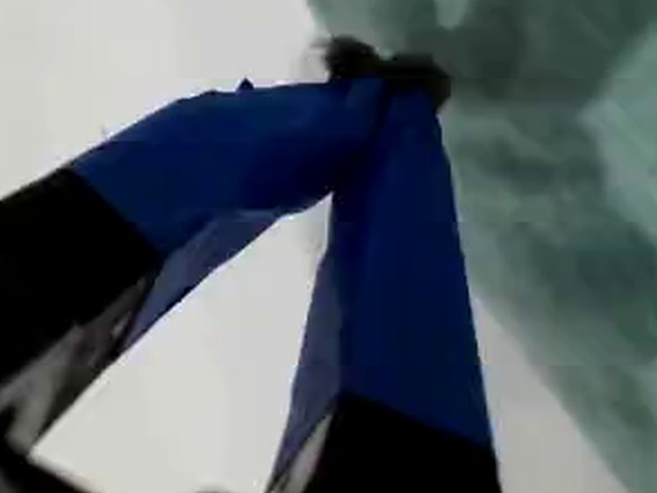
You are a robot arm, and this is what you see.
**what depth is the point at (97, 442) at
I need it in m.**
Depth: 0.255m.

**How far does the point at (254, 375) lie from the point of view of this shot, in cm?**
I'd say 22.6cm.

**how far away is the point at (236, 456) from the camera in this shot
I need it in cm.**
I'd estimate 23.5cm.

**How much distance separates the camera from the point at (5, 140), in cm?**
Estimated at 24.4cm.

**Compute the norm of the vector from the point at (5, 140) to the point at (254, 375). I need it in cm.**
approx 7.7cm

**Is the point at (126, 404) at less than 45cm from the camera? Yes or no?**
yes

